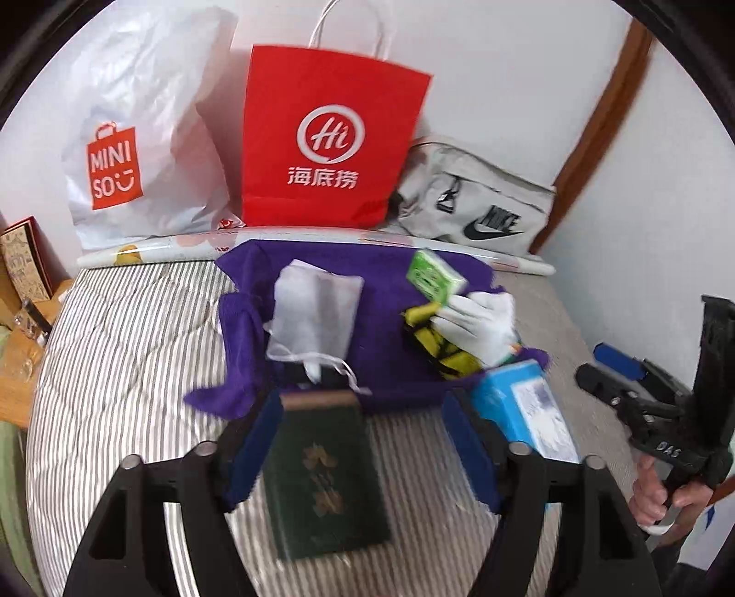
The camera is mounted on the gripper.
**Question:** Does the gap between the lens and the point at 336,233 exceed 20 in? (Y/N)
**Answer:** N

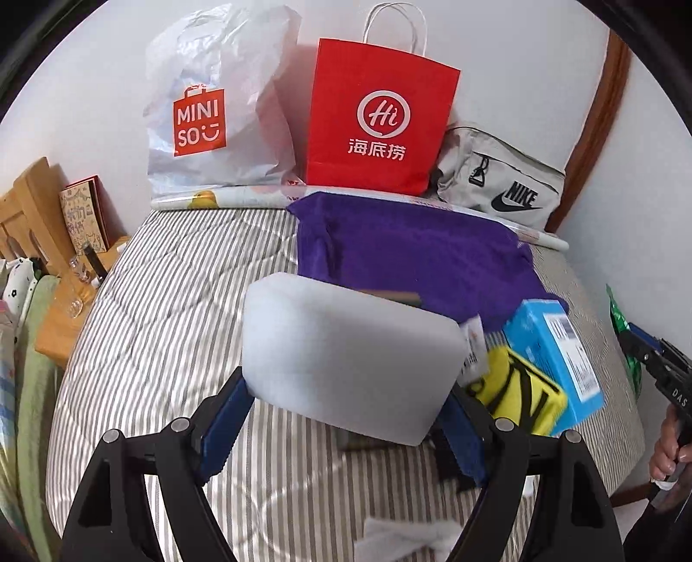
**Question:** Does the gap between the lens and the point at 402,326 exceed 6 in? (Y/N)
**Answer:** N

